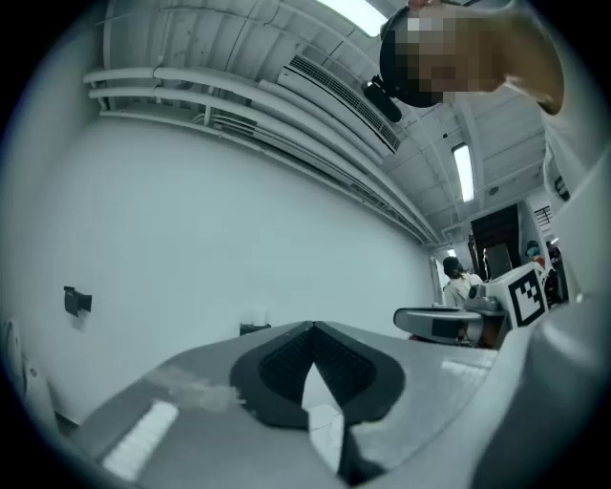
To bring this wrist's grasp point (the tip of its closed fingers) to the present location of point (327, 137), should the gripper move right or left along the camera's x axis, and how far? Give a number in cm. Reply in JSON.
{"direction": "right", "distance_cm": 16.2}

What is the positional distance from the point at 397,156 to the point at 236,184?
1871mm

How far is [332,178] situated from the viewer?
1.607 m

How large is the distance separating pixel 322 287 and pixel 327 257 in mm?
283

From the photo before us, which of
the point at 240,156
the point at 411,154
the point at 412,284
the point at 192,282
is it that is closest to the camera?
the point at 192,282

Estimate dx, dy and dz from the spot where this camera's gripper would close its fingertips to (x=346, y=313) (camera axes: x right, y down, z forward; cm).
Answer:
(33.0, 56.3, 108.6)

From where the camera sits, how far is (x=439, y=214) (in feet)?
7.694

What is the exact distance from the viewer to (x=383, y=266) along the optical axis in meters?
1.775

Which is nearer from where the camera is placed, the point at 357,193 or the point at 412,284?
the point at 357,193

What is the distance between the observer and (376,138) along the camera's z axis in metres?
1.121

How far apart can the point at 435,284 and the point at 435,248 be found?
0.989 meters

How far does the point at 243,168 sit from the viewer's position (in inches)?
42.55

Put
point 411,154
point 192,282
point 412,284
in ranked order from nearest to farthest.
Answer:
point 192,282, point 411,154, point 412,284

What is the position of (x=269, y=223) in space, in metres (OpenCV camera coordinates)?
(-0.292, -0.167, 1.066)

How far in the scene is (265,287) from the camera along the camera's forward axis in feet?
2.960

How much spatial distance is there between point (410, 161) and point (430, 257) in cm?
327.2

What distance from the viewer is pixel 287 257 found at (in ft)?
3.485

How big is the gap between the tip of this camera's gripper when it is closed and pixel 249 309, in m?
0.857

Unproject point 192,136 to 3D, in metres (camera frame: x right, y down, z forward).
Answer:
(-1.013, -0.955, 0.876)

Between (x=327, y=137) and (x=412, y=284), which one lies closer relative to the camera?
(x=327, y=137)

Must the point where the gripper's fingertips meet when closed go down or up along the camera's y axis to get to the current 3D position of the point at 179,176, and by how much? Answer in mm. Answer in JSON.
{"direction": "up", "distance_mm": 544}

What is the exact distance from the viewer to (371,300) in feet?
4.762

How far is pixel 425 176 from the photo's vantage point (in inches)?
64.92

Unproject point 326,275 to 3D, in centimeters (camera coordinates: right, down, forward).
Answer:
(15.2, 26.1, 120.6)

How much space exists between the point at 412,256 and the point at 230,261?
3193mm

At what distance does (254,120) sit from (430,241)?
4.103 m

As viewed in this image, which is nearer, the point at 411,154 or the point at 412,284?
the point at 411,154
